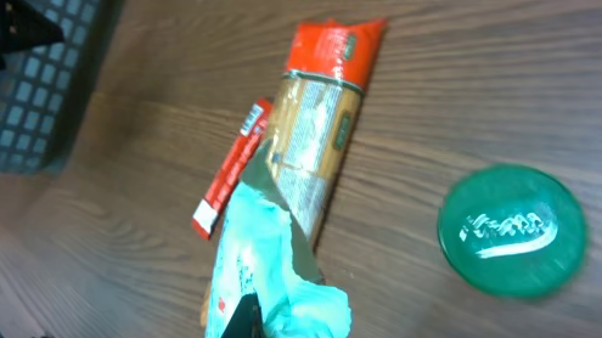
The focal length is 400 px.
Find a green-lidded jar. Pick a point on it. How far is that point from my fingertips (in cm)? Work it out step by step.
Where the fingertips would meet: pixel (282, 317), depth ≈ 9.5 cm
Green-lidded jar: pixel (512, 224), depth ≈ 18.9 cm
Ahead = object depth - fingertip depth = 18.9 - 9.5 = 9.4 cm
Right of the fingertips ≈ 11.0 cm
Down from the fingertips ≈ -1.0 cm
Distance = √(ahead² + right² + down²) = √(9.4² + 11.0² + (-1.0)²) = 14.5 cm
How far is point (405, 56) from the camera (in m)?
0.333
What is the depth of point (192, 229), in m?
0.435
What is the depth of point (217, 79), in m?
0.467
